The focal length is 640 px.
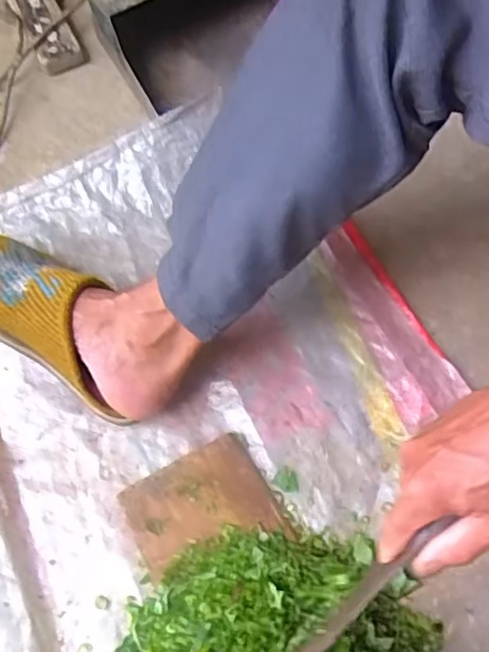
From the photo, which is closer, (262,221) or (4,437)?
(262,221)

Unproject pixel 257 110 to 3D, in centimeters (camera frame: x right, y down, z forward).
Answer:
(0.9, -15.4, 45.6)

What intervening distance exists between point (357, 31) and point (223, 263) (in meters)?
0.194

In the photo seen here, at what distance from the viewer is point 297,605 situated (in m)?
0.520

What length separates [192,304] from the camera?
1.748 feet

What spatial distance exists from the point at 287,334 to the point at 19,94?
1.504 ft

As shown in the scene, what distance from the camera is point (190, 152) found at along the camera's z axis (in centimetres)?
72.3

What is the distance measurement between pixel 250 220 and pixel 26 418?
326mm

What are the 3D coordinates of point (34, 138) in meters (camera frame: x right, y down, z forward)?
(-0.250, -0.223, 0.761)

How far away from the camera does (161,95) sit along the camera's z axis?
0.799 meters

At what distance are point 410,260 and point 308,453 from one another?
9.82 inches

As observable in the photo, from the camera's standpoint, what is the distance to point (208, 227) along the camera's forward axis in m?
0.492

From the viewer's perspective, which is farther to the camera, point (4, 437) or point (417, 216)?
point (417, 216)

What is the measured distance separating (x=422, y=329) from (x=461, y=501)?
342mm

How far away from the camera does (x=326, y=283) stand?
27.18 inches

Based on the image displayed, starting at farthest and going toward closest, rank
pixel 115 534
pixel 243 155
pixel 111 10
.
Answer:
pixel 111 10 → pixel 115 534 → pixel 243 155

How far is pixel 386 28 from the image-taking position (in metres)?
0.368

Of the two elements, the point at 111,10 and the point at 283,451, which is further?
the point at 111,10

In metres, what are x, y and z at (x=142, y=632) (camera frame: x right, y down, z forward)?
(-0.087, 0.261, 0.541)

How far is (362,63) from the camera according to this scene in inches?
15.18

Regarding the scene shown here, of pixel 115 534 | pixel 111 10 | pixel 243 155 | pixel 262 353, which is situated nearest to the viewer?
pixel 243 155

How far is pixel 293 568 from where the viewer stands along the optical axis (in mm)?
531
